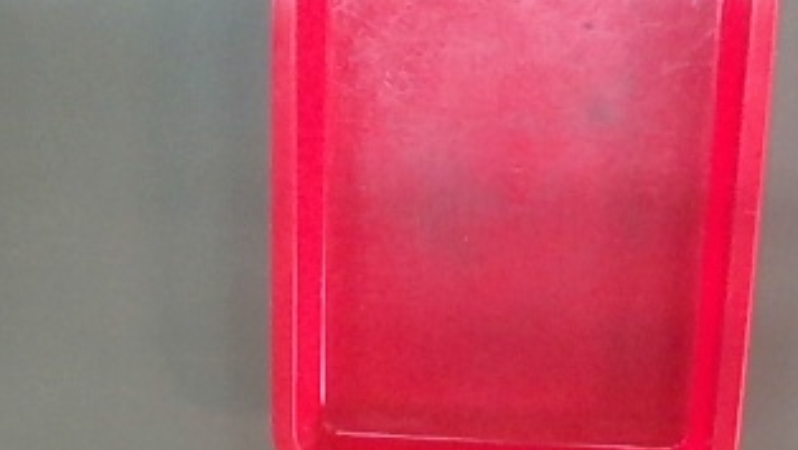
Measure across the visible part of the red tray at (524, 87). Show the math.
Physical span ≈ 26.2 cm
Edges: (273, 190), (755, 213)
Span in pixels = √((755 - 273)² + (213 - 190)²) = 483 px
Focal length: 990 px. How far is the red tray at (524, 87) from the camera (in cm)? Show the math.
Distance from the camera = focal length × physical span / span in pixels = 990 × 26.2 / 483 = 53.7 cm
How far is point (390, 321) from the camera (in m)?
0.573
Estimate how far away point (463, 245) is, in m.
0.565
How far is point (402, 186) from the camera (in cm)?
56.0
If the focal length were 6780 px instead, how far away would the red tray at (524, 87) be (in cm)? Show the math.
Distance from the camera = focal length × physical span / span in pixels = 6780 × 26.2 / 483 = 367.8 cm
